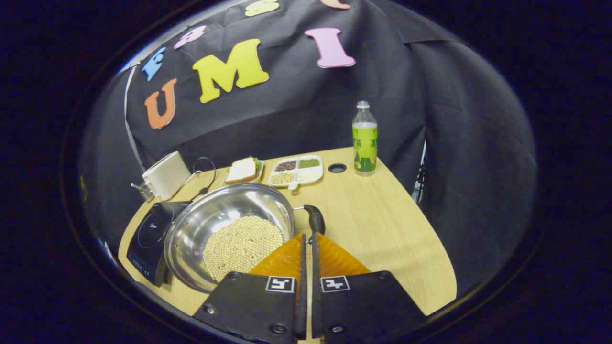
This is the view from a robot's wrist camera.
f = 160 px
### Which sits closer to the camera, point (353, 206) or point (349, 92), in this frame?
point (353, 206)

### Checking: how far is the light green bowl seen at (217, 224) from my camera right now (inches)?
no light green bowl visible

